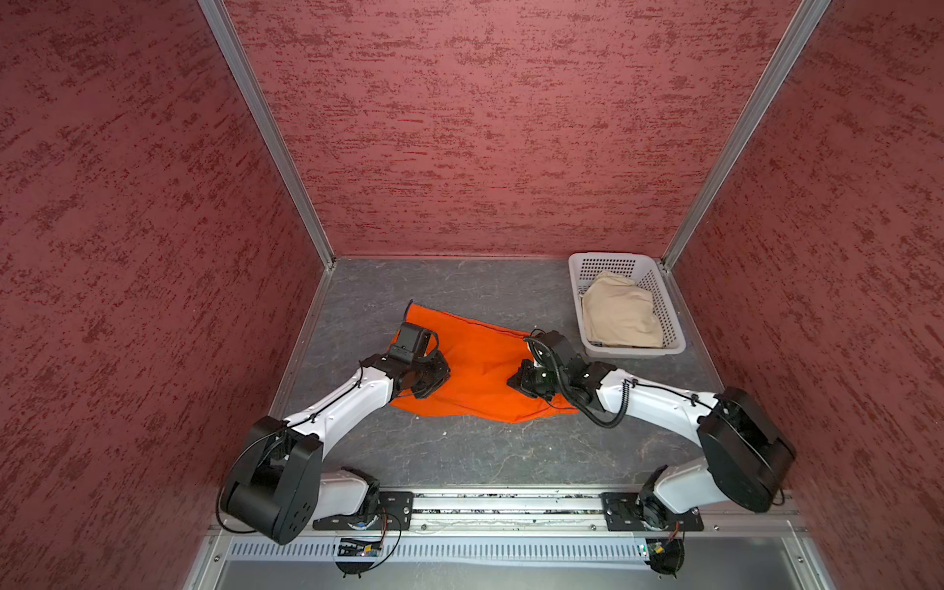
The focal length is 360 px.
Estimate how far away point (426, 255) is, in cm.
127.6
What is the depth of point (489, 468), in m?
0.813
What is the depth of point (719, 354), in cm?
102.2
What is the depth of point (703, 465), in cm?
53.7
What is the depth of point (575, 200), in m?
1.086
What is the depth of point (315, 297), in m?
1.191
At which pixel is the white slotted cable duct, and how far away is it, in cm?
(312, 549), 71.4 cm
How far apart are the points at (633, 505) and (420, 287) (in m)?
0.814
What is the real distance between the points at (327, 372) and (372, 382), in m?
0.458
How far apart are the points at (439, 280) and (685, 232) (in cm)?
81.3
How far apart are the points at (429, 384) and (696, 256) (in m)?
0.939
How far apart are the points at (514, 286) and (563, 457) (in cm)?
53.1
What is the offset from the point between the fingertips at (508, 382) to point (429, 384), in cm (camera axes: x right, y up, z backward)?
-17.8, 1.7, 8.6
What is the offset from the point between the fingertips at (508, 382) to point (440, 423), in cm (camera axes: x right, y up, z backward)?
-16.7, -10.7, -2.3
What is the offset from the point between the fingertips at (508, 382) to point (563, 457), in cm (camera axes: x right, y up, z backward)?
12.7, -16.6, 3.1
